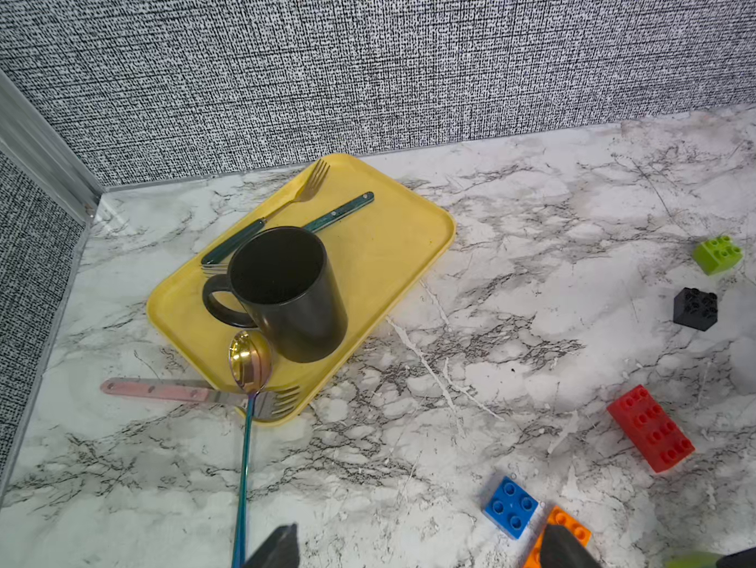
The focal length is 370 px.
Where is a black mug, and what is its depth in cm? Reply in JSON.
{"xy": [278, 277], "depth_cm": 34.9}
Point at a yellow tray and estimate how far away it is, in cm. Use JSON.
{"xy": [385, 243], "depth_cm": 42.5}
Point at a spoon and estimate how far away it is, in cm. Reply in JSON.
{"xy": [249, 348], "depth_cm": 32.8}
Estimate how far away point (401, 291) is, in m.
0.390
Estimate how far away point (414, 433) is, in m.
0.331
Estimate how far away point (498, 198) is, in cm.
46.0
